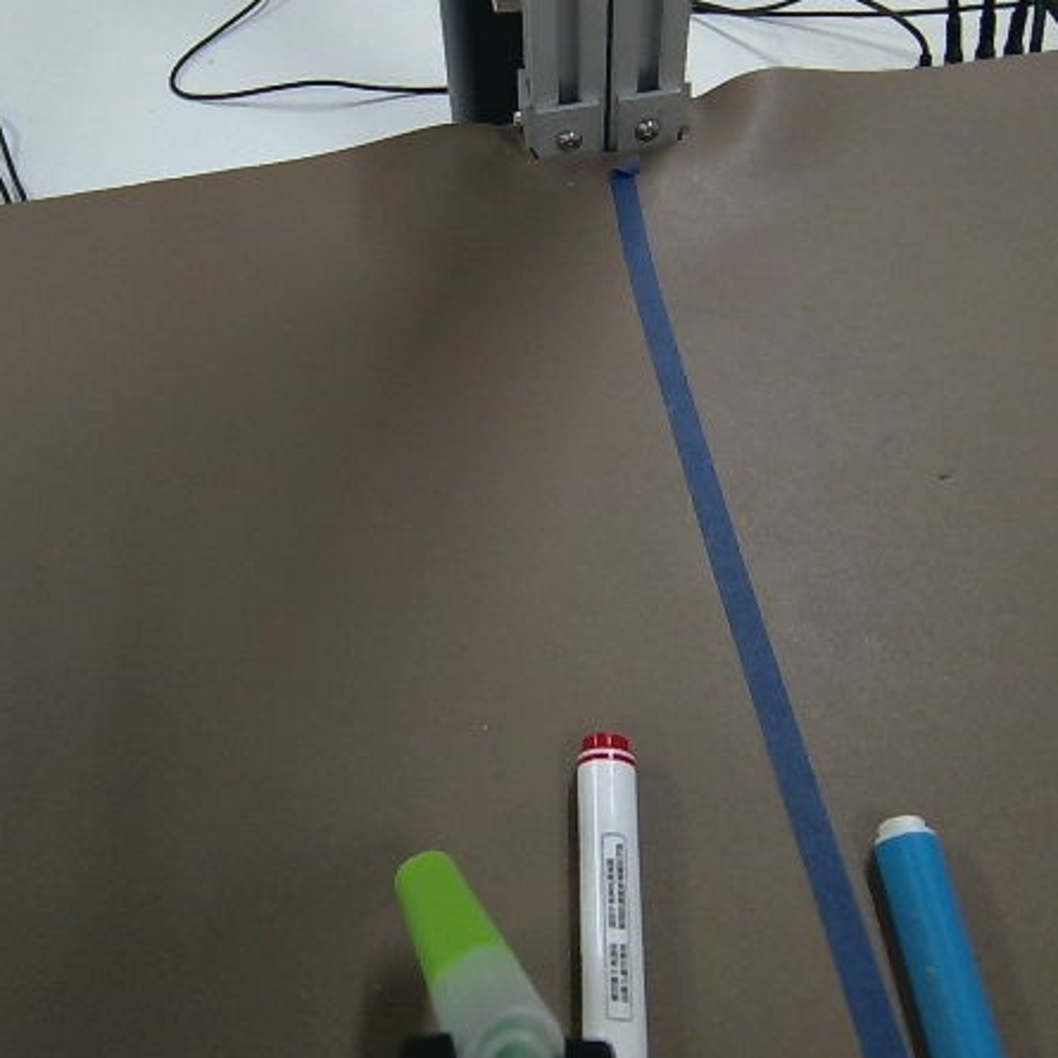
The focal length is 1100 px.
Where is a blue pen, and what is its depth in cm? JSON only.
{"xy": [964, 1042], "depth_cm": 24.7}
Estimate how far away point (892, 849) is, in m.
0.28
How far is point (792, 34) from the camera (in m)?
0.68
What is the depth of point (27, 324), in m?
0.45
